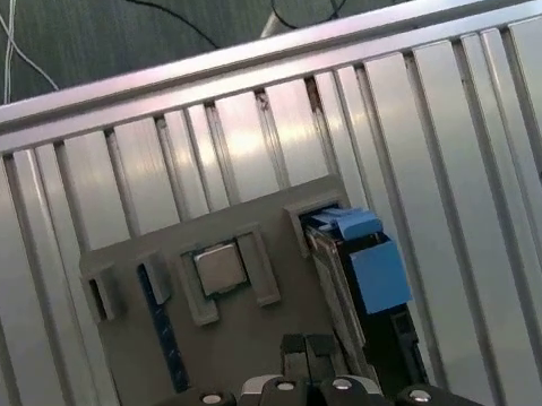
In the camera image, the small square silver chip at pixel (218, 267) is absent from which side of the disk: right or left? Right.
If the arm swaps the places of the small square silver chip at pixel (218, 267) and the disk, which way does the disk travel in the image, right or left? Left.
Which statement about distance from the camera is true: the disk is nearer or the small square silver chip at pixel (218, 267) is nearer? The disk is nearer.
